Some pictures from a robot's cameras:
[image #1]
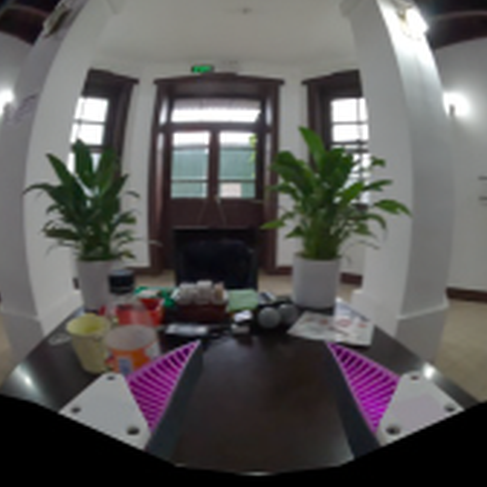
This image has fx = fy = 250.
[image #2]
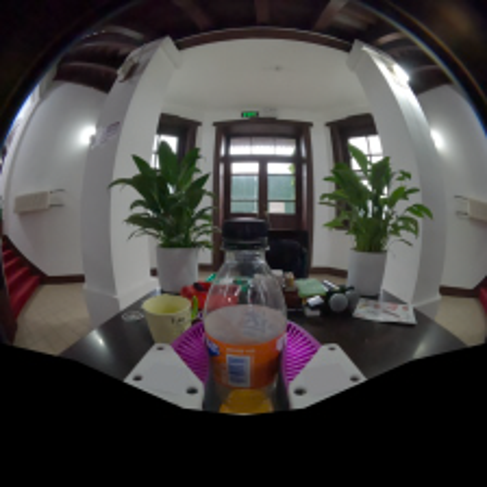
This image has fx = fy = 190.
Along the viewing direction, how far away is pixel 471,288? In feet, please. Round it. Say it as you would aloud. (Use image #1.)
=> seven feet
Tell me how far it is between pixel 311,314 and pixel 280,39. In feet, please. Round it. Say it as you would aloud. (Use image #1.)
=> eleven feet
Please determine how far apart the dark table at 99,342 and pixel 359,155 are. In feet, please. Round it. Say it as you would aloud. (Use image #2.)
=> three feet
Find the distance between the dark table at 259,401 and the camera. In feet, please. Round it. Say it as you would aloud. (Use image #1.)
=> one foot
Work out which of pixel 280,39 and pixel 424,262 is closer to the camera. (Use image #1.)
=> pixel 424,262
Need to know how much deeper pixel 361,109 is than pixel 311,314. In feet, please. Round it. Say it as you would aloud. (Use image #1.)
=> seven feet
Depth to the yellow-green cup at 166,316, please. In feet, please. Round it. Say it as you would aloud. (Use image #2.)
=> one foot
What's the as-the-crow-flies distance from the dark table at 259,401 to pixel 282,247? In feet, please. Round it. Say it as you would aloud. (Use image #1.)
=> eleven feet
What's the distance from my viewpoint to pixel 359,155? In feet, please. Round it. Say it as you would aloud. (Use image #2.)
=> two feet
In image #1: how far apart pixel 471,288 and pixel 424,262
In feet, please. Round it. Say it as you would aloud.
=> seven feet
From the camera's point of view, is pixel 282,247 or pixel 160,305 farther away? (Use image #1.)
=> pixel 282,247
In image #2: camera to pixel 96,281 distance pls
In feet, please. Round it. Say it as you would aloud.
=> four feet
